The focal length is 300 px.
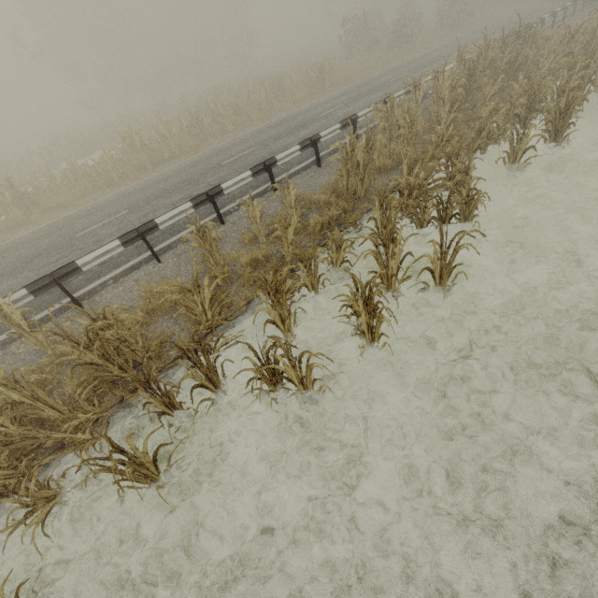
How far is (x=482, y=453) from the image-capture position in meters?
3.73

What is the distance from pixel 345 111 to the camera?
14.0 m

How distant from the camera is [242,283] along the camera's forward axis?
6145 millimetres

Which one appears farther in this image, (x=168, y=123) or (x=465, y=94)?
(x=168, y=123)

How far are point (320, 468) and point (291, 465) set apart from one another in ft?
1.29

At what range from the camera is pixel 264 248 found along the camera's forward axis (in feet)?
23.0

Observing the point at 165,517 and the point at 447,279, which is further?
the point at 447,279

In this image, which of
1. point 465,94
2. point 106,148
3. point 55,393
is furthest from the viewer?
point 106,148

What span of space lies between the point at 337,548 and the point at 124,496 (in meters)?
3.09

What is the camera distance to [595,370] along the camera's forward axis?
4.16 meters

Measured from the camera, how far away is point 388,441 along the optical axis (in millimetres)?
4074

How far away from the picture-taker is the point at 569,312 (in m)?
4.91

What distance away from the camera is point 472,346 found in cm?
485

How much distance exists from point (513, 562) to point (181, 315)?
18.9 ft

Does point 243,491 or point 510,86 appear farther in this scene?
point 510,86

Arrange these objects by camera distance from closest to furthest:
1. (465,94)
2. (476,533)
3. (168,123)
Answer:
(476,533) → (465,94) → (168,123)

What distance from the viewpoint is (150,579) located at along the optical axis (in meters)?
3.54

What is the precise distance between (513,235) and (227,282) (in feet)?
20.8

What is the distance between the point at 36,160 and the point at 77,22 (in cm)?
1973

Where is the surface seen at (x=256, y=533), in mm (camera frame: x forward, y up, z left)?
(3637, -2858, 517)

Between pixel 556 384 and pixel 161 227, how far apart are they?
27.5 ft
